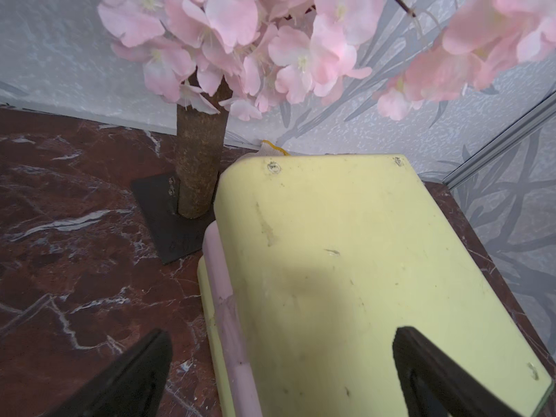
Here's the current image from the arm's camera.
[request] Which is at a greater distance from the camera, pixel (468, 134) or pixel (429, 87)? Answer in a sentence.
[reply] Pixel (468, 134) is further away.
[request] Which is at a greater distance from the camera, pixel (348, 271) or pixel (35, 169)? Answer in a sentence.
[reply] Pixel (35, 169) is further away.
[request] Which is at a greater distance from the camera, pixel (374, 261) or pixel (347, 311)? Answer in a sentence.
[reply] Pixel (374, 261) is further away.
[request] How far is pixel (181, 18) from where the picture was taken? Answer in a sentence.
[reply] I'd estimate 0.107 m.
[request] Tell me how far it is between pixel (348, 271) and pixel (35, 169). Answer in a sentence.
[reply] I'd say 0.435 m.
